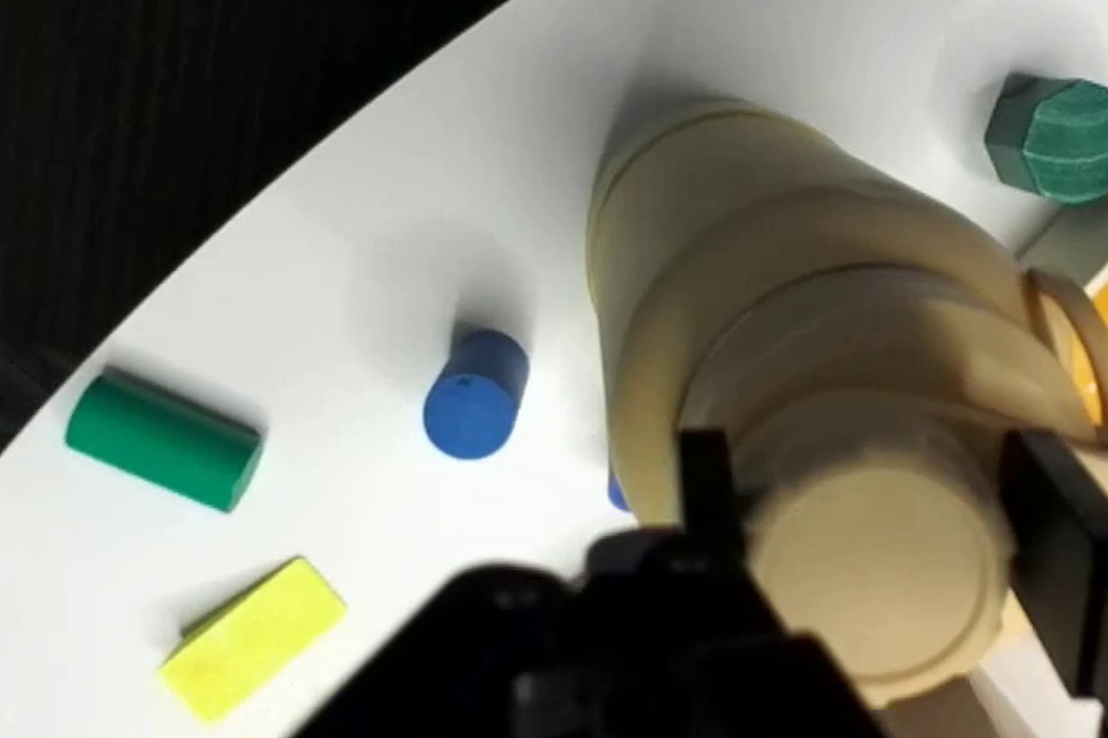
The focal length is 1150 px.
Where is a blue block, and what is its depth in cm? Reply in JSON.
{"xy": [472, 401], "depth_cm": 36.7}
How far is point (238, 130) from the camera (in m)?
1.16
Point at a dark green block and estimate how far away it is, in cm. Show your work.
Position in the image: (1063, 137)
Edge pixels: (1043, 198), (1082, 78)
Apparent span = √((1082 - 1043)² + (198 - 78)²) = 126 px
Actual span ≈ 3.9 cm
Distance = focal length × actual span / apparent span = 1150 × 3.9 / 126 = 35.6 cm
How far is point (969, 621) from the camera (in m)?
0.16
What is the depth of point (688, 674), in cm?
10.1
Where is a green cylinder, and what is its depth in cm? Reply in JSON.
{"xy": [165, 441], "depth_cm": 40.4}
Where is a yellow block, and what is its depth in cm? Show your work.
Position in the image: (254, 640)
Edge pixels: (176, 696), (324, 578)
Apparent span = √((324 - 176)² + (696 - 578)²) = 189 px
Actual span ≈ 6.8 cm
Distance = focal length × actual span / apparent span = 1150 × 6.8 / 189 = 41.4 cm
